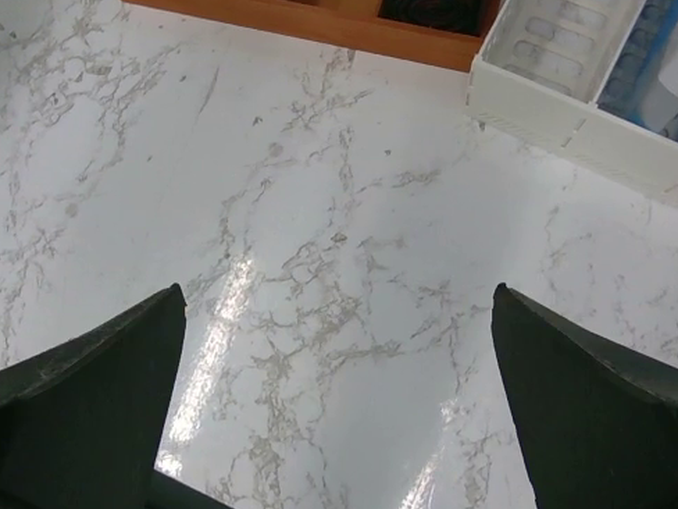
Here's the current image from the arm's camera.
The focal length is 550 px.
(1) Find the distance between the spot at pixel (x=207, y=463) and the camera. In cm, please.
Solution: 44.1 cm
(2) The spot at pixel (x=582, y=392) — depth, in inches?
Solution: 3.7 in
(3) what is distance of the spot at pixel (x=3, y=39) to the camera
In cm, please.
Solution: 52.4 cm
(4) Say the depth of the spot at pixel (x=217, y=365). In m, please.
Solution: 0.450 m
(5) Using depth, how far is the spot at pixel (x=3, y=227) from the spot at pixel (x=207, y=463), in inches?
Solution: 11.2 in
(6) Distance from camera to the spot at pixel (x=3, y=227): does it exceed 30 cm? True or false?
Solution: true
